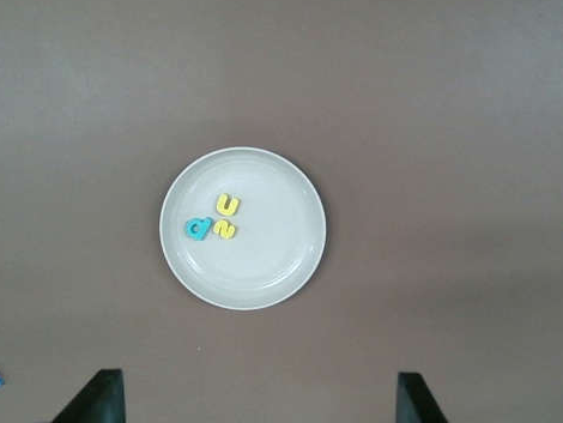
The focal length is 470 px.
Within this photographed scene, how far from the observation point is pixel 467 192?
0.57m

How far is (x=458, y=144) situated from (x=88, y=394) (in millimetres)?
523

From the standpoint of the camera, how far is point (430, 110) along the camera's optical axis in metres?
0.55

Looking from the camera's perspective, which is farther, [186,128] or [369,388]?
[369,388]

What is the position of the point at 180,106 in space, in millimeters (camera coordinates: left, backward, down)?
(121, -559, -126)

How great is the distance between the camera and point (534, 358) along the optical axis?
0.60 m

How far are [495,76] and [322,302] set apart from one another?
348mm

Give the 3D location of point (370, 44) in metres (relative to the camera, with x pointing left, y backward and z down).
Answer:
(-0.105, -0.543, -0.196)

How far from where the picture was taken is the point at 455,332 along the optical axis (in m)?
0.59

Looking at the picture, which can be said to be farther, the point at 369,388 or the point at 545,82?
the point at 369,388

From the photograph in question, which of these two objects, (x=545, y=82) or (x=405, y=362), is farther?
(x=405, y=362)

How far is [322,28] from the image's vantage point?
542mm

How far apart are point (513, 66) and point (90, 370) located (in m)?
0.66

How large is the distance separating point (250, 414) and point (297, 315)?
0.15 meters

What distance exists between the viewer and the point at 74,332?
60.7cm

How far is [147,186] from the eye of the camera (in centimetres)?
57.5

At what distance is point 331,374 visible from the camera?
0.61 metres

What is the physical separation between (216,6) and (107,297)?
1.257ft

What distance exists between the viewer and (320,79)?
1.807 feet

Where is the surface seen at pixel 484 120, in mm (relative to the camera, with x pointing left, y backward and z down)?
(-246, -553, -111)

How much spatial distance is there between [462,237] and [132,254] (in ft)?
1.37
